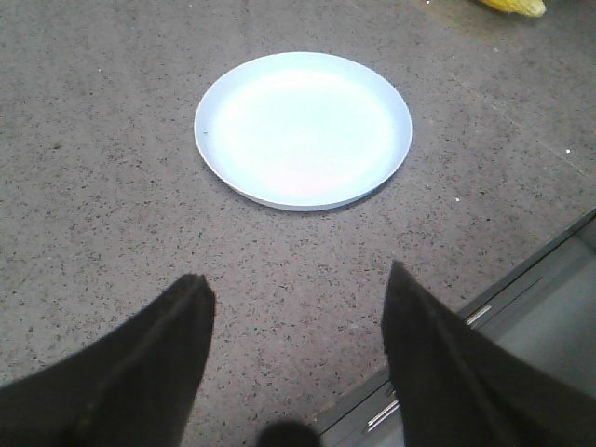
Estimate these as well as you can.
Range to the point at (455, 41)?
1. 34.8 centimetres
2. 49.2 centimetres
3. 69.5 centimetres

2. 49.2 centimetres

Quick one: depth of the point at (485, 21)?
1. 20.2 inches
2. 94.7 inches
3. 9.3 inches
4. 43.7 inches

1. 20.2 inches

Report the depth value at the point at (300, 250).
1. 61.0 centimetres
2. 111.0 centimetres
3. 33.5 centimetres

3. 33.5 centimetres

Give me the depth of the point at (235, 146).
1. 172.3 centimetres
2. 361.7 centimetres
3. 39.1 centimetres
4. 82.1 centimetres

3. 39.1 centimetres

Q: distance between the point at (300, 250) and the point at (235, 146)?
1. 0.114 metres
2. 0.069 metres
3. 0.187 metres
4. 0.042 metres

1. 0.114 metres

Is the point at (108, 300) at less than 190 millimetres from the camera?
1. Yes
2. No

2. No

